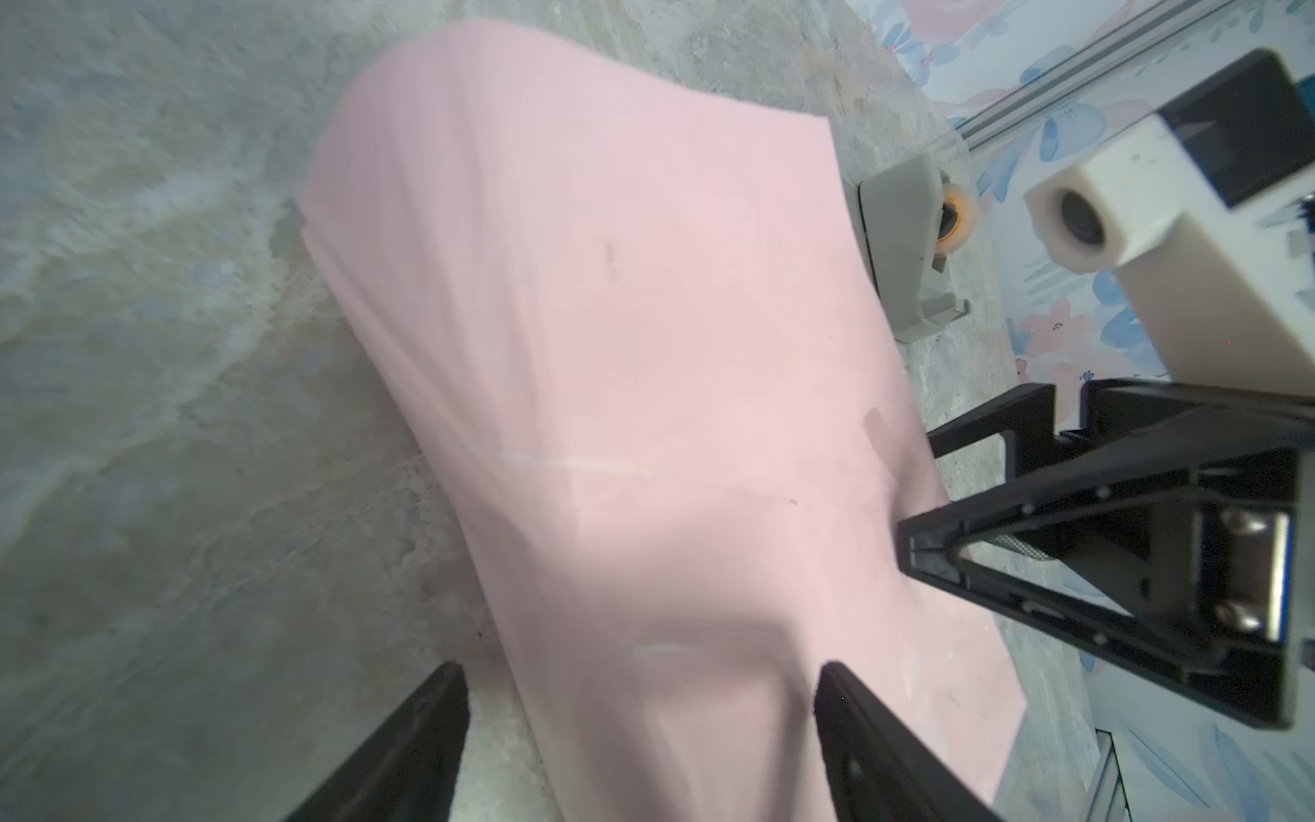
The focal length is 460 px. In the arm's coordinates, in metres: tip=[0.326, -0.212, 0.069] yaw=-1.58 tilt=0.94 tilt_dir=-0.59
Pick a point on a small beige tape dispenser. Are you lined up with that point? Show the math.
Small beige tape dispenser: pixel (905, 242)
Spot straight below the gripper: (530, 650)
Offset right in the image: about 0.262 m
Offset up in the image: about 0.231 m
Image right, in the arm's axes = (cos(yaw), sin(yaw)) = (cos(-1.58), sin(-1.58)) = (-0.009, -1.000)
Image up, in the arm's axes = (-sin(yaw), cos(yaw)) = (1.000, -0.009)
Move = offset right * image right + offset up * image up = 0.262 * (-0.009, -1.000) + 0.231 * (1.000, -0.009) = (0.229, -0.264) m
New position = tip + move = (0.326, -0.212) + (0.229, -0.264) = (0.555, -0.476) m
Distance to move = sqrt(0.229^2 + (-0.264)^2) = 0.349 m
Lined up (within 0.02 m)? 0.349 >= 0.02, so no
